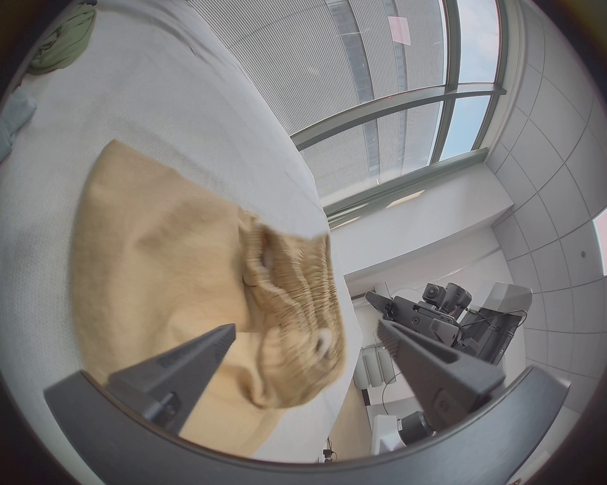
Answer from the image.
The scene depth at point column 181, row 161 is 151mm.
The camera's distance to point column 371, row 240 comes out to 1918mm.
Point column 260, row 136 appears at a camera distance of 465mm.
Of point column 346, row 197 and point column 307, row 146, the shallower in depth is point column 307, row 146.
Point column 270, row 156 sits 475mm from the camera.
As far as I can tell, point column 305, row 107 is 1022mm from the camera.
